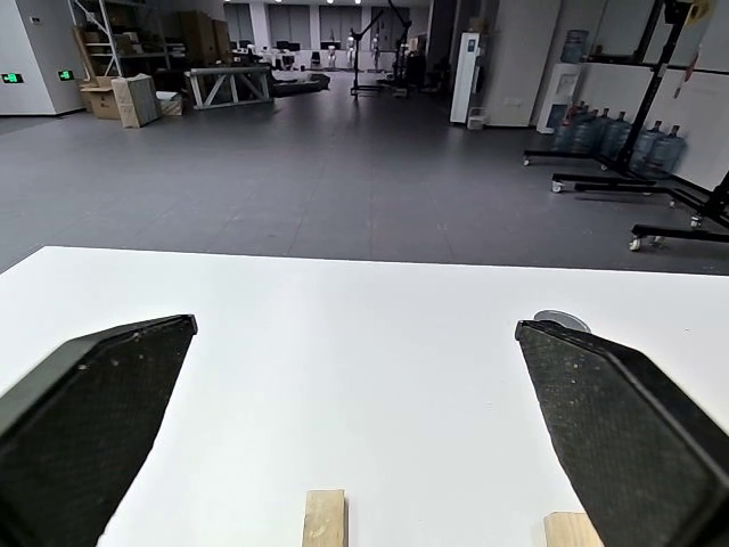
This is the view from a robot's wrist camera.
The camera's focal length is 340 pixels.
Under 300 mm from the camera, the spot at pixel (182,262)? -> no
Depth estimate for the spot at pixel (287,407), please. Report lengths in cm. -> around 29.3 cm
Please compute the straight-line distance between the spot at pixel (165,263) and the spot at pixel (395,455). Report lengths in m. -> around 0.406 m
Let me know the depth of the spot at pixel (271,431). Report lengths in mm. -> around 275 mm
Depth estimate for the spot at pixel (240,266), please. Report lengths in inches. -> around 18.8 in
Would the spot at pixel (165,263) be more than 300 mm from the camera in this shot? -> yes
